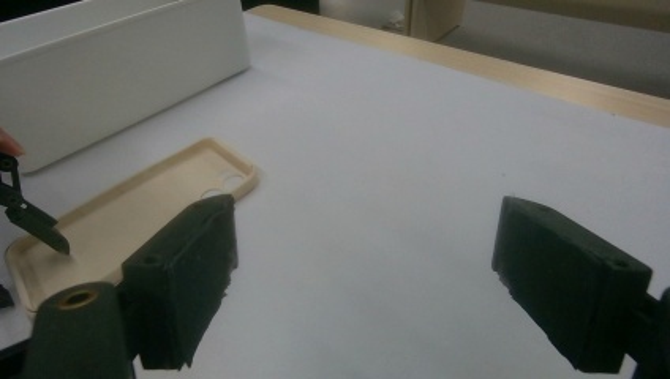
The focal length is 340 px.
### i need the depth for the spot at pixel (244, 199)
263 millimetres

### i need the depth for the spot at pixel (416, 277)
207 millimetres

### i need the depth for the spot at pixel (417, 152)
286 millimetres

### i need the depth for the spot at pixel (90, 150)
322 millimetres

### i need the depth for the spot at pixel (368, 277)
210 millimetres

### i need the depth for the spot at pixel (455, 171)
266 millimetres

